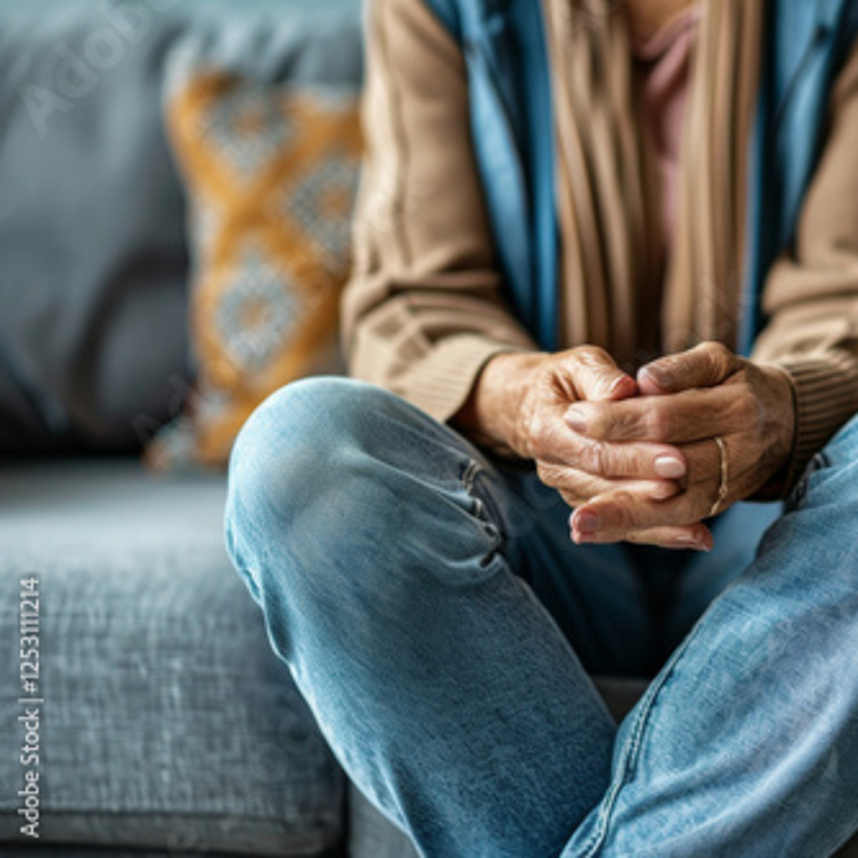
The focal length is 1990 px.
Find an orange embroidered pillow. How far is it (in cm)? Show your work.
Location: (260, 245)
Endpoints: (219, 466), (281, 86)
Size in the image = √((281 − 219)² + (466 − 86)²) = 385 px
True size ≈ 40.0 cm
Depth = focal length × true size / size in the image = 1990 × 40.0 / 385 = 206.8 cm
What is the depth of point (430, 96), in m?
1.78
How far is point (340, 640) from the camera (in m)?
1.36
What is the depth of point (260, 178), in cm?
206.4
